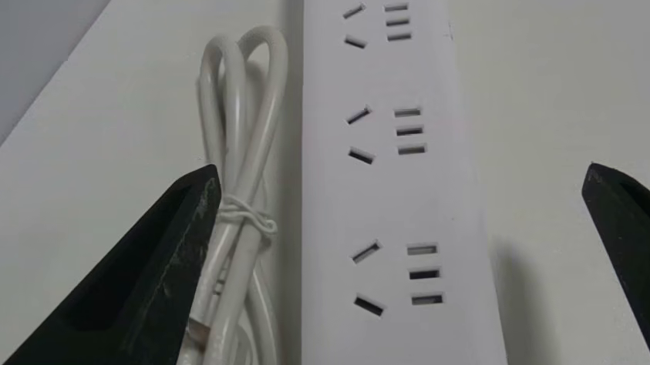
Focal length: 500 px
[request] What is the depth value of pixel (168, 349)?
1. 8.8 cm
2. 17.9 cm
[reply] 1.
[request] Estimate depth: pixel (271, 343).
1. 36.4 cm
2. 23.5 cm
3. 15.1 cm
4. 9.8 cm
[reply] 3.
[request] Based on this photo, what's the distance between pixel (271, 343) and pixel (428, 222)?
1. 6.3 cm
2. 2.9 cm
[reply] 1.
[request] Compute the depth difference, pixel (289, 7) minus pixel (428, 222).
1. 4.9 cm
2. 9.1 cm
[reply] 2.
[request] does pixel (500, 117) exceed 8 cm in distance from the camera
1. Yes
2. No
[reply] 1.
